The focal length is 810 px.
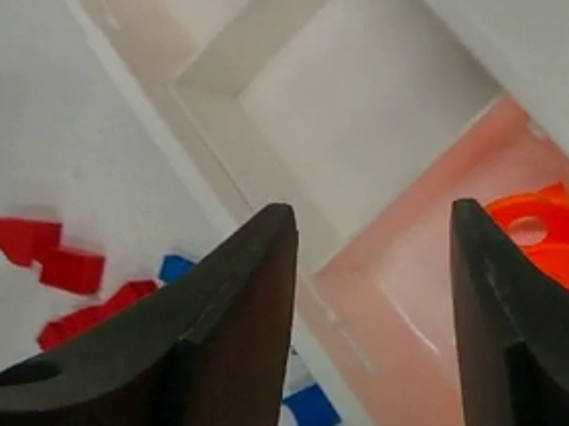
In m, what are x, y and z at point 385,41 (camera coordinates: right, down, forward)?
(0.036, -0.062, 0.285)

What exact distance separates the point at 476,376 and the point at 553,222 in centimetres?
13.9

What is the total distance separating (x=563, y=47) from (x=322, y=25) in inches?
3.58

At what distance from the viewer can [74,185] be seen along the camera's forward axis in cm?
35.9

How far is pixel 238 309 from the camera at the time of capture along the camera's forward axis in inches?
4.06

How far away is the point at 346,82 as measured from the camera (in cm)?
29.3

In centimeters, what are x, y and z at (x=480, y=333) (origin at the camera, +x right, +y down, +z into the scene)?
(2.4, 1.5, 9.7)

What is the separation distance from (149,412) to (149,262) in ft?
0.884

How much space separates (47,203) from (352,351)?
180 mm

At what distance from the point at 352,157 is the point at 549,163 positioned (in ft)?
0.241

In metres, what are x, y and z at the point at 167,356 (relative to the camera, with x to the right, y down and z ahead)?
(-0.011, 0.014, 0.083)

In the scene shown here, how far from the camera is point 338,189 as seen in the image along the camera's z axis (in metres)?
0.296

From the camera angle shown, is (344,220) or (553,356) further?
(344,220)

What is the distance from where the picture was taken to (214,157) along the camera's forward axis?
0.269m

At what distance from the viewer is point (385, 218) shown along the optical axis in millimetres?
267

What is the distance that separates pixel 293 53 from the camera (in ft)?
0.997

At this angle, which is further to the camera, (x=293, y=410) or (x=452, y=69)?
(x=293, y=410)

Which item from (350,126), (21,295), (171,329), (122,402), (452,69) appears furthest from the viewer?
(21,295)

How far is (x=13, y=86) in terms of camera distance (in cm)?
38.1

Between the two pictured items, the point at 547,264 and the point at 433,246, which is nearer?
the point at 547,264

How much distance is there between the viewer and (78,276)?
0.341m

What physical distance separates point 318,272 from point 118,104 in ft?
0.438

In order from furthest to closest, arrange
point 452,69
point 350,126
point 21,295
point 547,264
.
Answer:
point 21,295 → point 350,126 → point 452,69 → point 547,264
